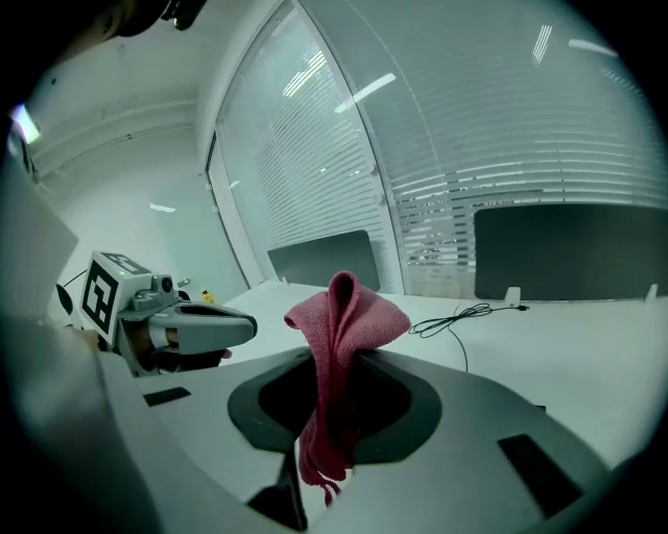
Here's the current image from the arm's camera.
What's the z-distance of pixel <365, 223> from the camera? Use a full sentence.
The range from the camera to pixel <365, 223> is 54.9 cm.
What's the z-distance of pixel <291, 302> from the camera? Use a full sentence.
The range from the camera to pixel <291, 302> is 74.6 cm.
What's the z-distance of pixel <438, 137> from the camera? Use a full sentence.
The range from the camera to pixel <438, 137> is 28.9 cm.
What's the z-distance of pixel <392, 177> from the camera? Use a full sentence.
The range from the camera to pixel <392, 177> is 41.7 cm.
